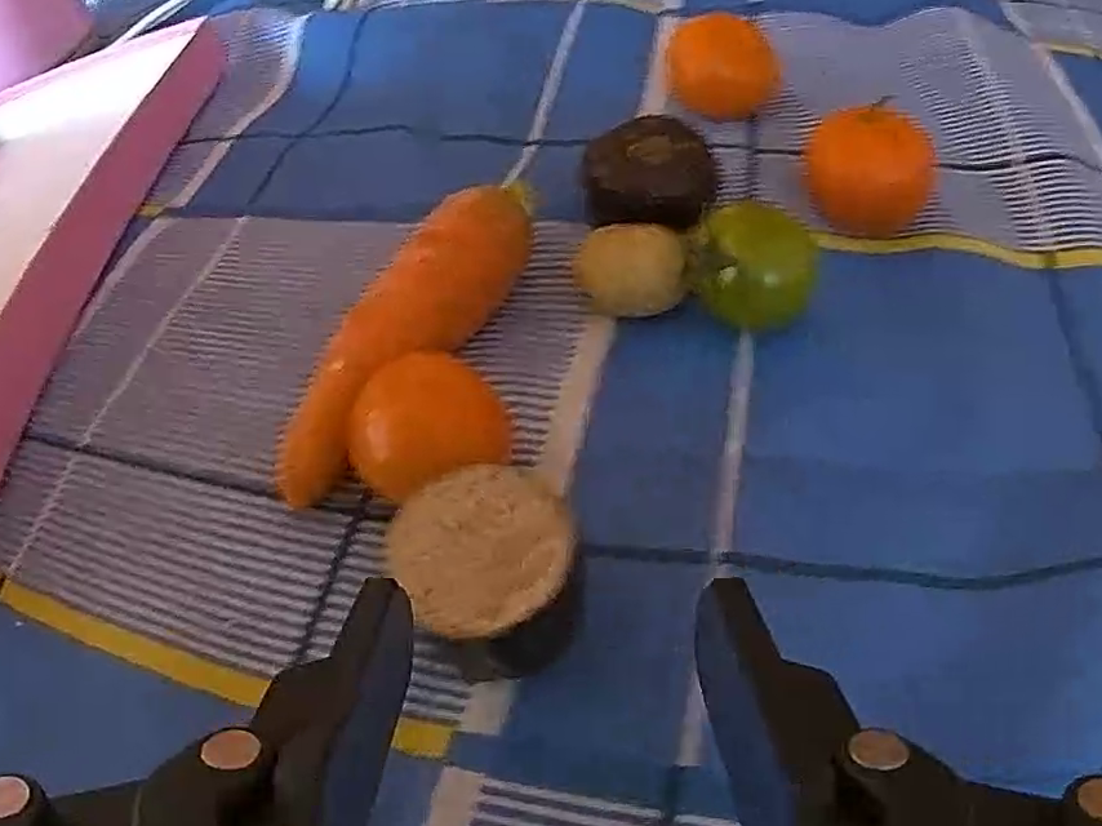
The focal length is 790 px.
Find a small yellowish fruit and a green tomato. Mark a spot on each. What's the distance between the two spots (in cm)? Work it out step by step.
Small yellowish fruit: at (631, 269), depth ≈ 19.1 cm
Green tomato: at (756, 266), depth ≈ 17.5 cm
Gap across the image ≈ 2.7 cm
Depth gap = 19.1 - 17.5 = 1.6 cm
Total distance = sqrt(gap across the image^2 + depth gap^2) = sqrt(2.7^2 + 1.6^2) = 3.1 cm
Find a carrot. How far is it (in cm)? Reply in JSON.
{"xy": [414, 331], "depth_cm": 18.4}
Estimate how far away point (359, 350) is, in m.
0.179
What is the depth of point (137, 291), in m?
0.236
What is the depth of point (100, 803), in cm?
6.4
